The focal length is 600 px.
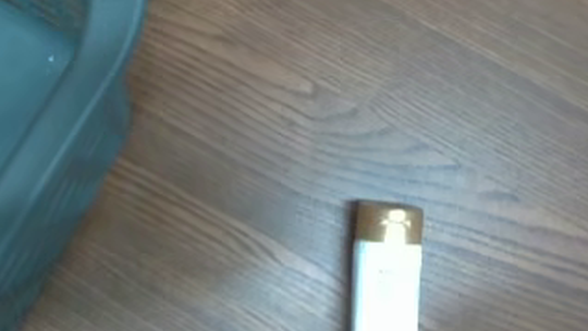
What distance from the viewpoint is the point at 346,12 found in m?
0.48

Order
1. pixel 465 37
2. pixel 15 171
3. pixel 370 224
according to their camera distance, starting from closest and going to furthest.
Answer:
pixel 15 171 → pixel 370 224 → pixel 465 37

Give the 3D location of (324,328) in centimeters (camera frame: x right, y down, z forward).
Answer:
(2.3, 12.1, 46.1)

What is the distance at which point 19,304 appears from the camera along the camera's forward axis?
14.73 inches

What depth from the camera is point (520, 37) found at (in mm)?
491

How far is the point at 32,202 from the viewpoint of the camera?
7.32 inches

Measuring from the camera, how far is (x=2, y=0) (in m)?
0.43

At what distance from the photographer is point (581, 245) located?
48.4 cm

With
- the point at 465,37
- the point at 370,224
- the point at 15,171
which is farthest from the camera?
the point at 465,37

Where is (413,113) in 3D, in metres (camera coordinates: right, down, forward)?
(0.095, -0.042, 0.479)

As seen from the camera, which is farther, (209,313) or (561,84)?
(561,84)

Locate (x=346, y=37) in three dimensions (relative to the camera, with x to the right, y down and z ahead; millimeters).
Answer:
(42, -103, 479)

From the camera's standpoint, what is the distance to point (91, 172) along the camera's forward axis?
0.38 meters

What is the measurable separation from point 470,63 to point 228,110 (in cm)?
20.0

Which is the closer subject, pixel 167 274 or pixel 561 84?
pixel 167 274

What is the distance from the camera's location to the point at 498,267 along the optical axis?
477mm

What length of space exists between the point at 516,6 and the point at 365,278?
257mm

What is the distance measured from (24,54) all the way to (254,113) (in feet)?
0.58

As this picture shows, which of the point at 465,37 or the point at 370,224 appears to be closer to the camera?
the point at 370,224

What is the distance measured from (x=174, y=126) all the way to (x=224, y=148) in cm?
4.2

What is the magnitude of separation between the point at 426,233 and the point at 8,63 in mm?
343

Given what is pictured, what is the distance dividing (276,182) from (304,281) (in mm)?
78

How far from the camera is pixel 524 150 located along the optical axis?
48.5cm
